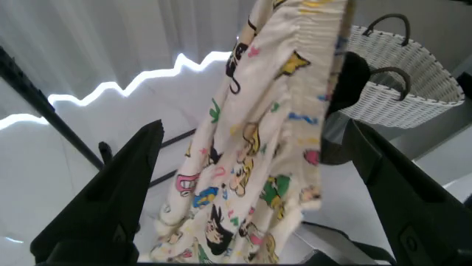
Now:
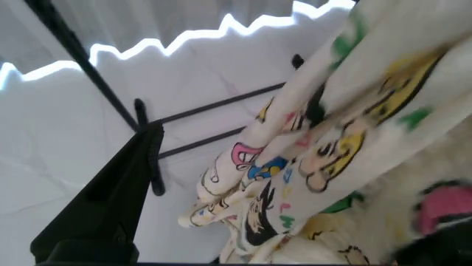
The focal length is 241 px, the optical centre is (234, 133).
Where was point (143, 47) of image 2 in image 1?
[101, 91]
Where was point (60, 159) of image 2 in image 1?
[23, 215]
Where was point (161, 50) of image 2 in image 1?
[119, 92]
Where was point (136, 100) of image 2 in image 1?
[101, 144]
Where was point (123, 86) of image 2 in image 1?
[85, 130]
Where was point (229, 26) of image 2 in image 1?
[183, 64]
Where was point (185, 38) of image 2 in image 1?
[142, 78]
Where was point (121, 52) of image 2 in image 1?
[80, 98]
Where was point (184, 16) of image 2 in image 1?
[139, 60]
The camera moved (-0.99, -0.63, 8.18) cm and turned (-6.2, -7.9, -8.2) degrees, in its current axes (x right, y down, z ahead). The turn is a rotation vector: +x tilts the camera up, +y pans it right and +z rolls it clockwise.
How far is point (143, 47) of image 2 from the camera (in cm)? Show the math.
In image 1: (101, 91)
Lens distortion: small
With the camera's turn undone = (101, 91) rotated by (6.2, 7.9, 8.2) degrees = (147, 51)
Parallax in x = 147 − 143 = 4 px, too small to triangulate
Depth ≈ 107.5 cm
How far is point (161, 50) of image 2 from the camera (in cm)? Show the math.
In image 1: (119, 92)
Lens distortion: small
With the camera's turn undone = (119, 92) rotated by (6.2, 7.9, 8.2) degrees = (163, 54)
Parallax in y = 54 − 50 = 4 px, too small to triangulate
Depth ≈ 108.5 cm
